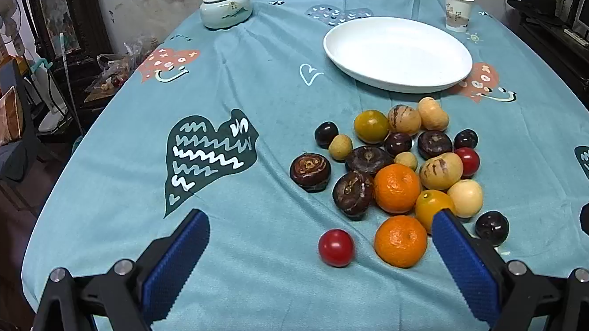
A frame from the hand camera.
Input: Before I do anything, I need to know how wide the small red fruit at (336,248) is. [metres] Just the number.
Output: 0.030
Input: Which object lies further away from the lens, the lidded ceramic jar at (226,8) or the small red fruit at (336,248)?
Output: lidded ceramic jar
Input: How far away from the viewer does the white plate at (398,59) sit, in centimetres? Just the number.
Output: 44.3
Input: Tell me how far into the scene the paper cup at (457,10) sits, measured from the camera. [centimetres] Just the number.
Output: 50.9
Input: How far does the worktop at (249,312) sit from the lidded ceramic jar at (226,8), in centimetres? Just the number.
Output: 61.4
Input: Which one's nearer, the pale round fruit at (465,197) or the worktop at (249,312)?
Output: worktop
